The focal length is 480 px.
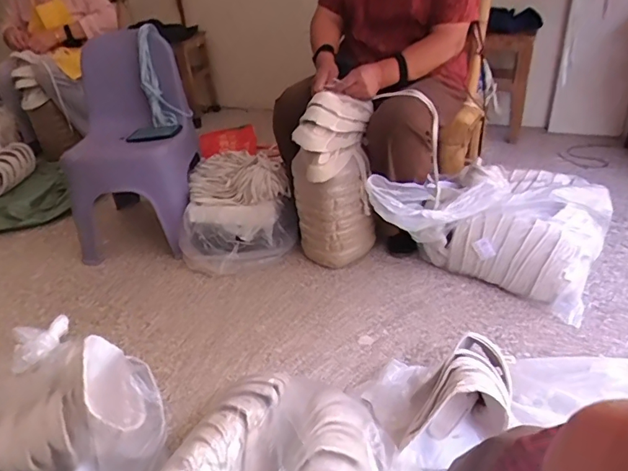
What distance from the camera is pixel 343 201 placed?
121.0cm

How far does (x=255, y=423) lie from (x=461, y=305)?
0.61 m

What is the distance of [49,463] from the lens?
2.078 feet

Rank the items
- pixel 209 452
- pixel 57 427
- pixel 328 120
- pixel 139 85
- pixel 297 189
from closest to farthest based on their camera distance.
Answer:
pixel 57 427
pixel 209 452
pixel 328 120
pixel 297 189
pixel 139 85

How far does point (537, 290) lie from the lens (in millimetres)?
1158

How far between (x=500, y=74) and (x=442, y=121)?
0.84 metres

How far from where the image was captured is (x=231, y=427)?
738mm

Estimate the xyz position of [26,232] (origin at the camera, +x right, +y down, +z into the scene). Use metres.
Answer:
(-0.946, -0.009, 1.589)

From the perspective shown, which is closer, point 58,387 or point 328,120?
point 58,387

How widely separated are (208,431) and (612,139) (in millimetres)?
1864

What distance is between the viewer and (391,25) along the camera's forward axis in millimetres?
1174

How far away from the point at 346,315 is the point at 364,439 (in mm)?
435

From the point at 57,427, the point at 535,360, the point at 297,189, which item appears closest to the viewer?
the point at 57,427

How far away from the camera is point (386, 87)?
1175 mm

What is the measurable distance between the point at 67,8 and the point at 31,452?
1856 mm

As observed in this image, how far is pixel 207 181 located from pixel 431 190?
0.63 metres

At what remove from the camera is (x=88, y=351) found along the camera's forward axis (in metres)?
0.64

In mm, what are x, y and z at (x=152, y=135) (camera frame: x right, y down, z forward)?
(-474, -294, 1422)

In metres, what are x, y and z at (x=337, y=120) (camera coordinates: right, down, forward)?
(0.054, -0.265, 1.114)

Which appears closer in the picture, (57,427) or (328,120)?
(57,427)

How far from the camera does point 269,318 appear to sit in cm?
117.2

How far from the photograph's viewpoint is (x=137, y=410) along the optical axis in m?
0.74

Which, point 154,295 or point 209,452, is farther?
point 154,295
